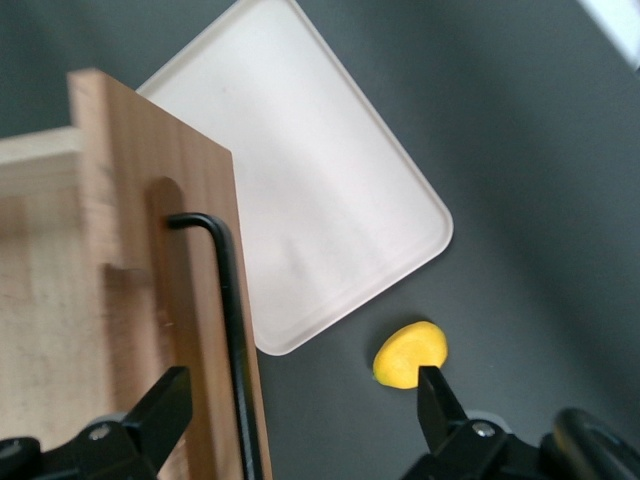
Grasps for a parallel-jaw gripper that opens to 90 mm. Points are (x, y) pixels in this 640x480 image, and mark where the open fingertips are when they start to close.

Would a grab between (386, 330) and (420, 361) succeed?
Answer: Yes

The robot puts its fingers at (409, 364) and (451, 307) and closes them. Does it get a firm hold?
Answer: No

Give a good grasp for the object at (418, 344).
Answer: [[382, 325], [424, 365]]

